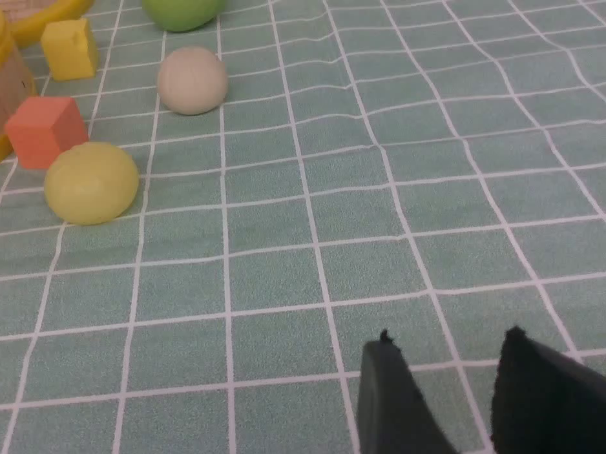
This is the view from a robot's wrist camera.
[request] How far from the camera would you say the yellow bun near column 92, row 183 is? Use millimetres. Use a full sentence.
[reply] From where the picture was taken, the yellow bun near column 92, row 183 is about 330 mm away.
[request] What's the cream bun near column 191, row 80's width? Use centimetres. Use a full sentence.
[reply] From the image, the width of the cream bun near column 191, row 80 is estimated at 5 cm.
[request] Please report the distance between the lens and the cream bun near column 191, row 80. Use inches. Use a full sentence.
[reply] The z-distance from the camera to the cream bun near column 191, row 80 is 16 in.
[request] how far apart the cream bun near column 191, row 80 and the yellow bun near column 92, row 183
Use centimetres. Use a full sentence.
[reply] The cream bun near column 191, row 80 and the yellow bun near column 92, row 183 sit about 12 cm from each other.
